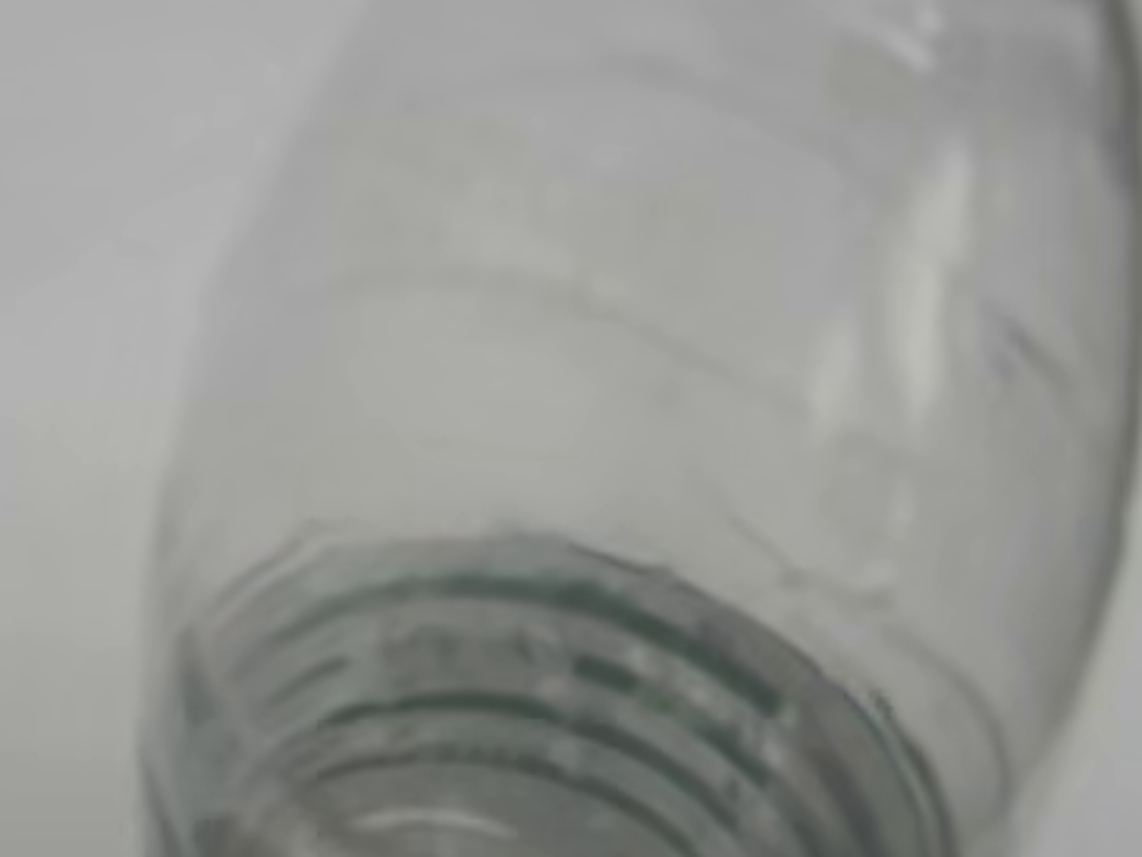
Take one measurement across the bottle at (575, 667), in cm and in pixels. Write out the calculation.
True size ≈ 14.6 cm
Endpoints: (152, 664), (1081, 671)
Apparent size = √((1081 − 152)² + (671 − 664)²) = 929 px
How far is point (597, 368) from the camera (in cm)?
29.8
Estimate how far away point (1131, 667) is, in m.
0.249
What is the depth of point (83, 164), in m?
0.332
